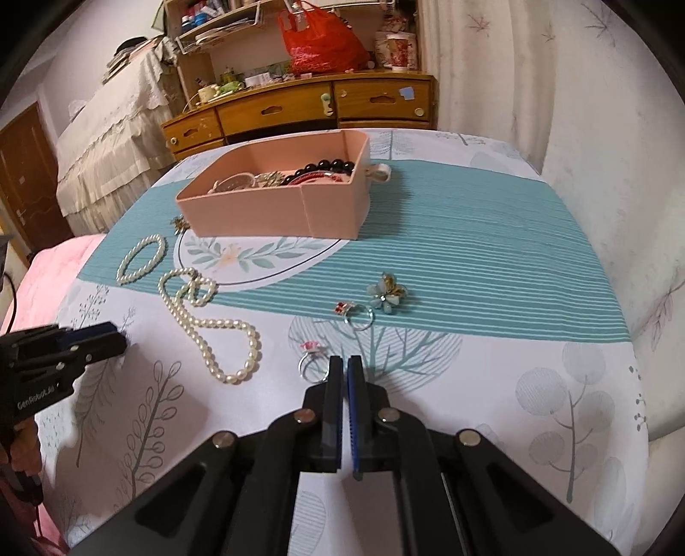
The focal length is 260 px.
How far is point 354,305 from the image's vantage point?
0.154 meters

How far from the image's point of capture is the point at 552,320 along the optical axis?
0.436 feet

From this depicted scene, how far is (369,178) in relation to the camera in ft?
0.703

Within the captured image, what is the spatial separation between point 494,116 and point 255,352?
61.4cm

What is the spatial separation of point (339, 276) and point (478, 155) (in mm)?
281

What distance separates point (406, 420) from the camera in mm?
72

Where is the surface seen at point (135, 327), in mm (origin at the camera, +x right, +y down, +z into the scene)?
(-173, 27, 169)

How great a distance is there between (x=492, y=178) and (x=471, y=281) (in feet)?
0.577

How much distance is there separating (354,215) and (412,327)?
0.288 ft

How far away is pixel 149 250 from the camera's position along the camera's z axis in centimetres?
23.7

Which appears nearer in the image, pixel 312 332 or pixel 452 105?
pixel 312 332

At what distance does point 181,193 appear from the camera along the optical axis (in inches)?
8.24

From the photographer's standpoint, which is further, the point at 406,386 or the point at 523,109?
the point at 523,109

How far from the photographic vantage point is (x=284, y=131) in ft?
2.837

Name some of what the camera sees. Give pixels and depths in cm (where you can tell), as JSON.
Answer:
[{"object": "green flower brooch", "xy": [387, 294], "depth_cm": 14.9}, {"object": "red-stone ring", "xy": [357, 314]}, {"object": "pink-stone ring", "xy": [312, 357]}]

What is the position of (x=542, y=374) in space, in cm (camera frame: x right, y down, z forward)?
(11.6, 4.6, 11.4)

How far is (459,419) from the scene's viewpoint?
110mm

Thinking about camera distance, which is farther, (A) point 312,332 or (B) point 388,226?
(B) point 388,226
